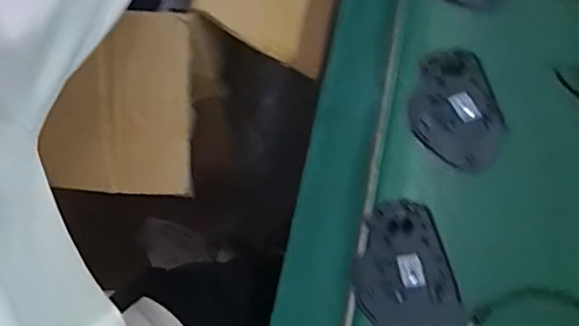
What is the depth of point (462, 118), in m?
0.475
